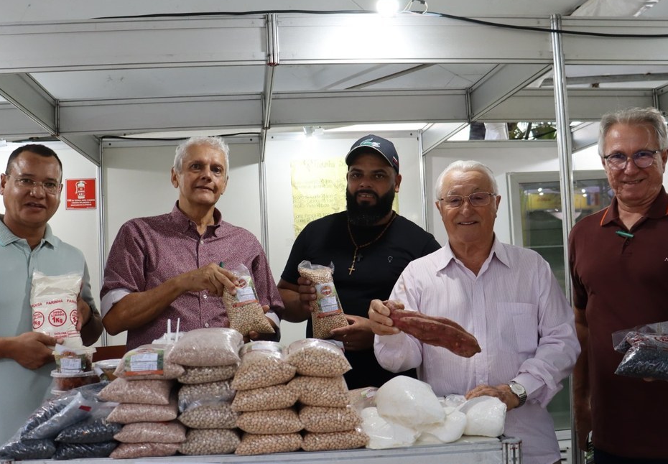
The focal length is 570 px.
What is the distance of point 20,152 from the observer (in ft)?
6.55

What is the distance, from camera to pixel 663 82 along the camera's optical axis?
153 inches

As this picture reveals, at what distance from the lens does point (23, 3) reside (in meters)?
3.12

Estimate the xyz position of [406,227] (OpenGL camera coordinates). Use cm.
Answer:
(33, 2, -258)

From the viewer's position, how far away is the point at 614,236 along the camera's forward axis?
2.05 m

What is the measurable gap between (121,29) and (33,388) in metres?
1.27

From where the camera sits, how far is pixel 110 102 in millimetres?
3084

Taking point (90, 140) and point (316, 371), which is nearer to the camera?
point (316, 371)

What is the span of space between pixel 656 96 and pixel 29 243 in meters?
3.49

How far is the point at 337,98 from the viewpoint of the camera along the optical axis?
3.16 meters

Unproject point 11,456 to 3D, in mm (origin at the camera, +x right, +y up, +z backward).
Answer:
(-711, -496, -1228)

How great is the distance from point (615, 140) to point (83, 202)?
11.1ft

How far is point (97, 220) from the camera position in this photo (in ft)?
13.1

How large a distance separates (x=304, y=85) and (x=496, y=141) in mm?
1501

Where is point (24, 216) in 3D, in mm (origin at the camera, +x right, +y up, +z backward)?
(-1084, 54, -1947)

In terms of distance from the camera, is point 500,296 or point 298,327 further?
point 298,327

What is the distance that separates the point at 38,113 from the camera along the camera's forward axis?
2.74m

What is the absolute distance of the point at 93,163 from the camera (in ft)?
13.2

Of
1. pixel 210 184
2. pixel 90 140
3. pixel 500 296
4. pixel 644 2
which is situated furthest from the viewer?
pixel 90 140

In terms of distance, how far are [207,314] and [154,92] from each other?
2391 millimetres

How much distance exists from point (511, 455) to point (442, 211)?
0.89 metres

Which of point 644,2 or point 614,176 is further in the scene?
point 644,2

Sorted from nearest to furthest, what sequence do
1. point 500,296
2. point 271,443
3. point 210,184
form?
1. point 271,443
2. point 500,296
3. point 210,184
